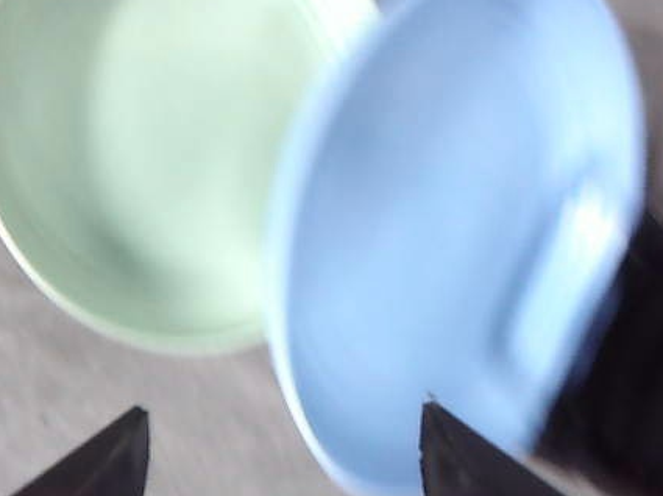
Along the image's vertical axis, the green plate at 159,36 is displaced from the blue plate at 457,203 in this direction: up.
In image terms, to be aligned with the gripper, the blue plate at 457,203 must travel to the left.
For the blue plate at 457,203 to get to the green plate at 159,36, it must be dragged across the image to the left.
